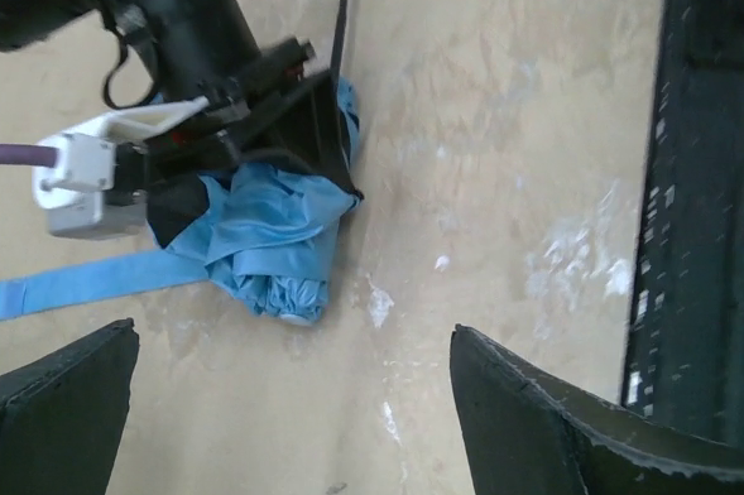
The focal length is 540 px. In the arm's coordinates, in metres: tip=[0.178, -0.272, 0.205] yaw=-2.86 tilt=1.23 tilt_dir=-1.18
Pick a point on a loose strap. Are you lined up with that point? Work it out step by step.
Loose strap: pixel (82, 293)
Spot straight below the gripper: (400, 401)
Gap right in the image ≈ -0.229 m
Gap up in the image ≈ 0.083 m
Image right, in the arm's axes = (cos(yaw), sin(yaw)) = (cos(-2.86), sin(-2.86)) = (-0.961, -0.278)
Image up, in the arm's axes = (-sin(yaw), cos(yaw)) = (0.278, -0.961)
Move = gap right × image right + gap up × image up = -0.229 × (-0.961, -0.278) + 0.083 × (0.278, -0.961) = (0.243, -0.016) m
New position = tip + move = (0.178, -0.272) + (0.243, -0.016) = (0.421, -0.288) m
Length of the move = √(0.243² + (-0.016)²) = 0.244 m
Lined up (within 0.02 m)? 0.244 ≥ 0.02, so no
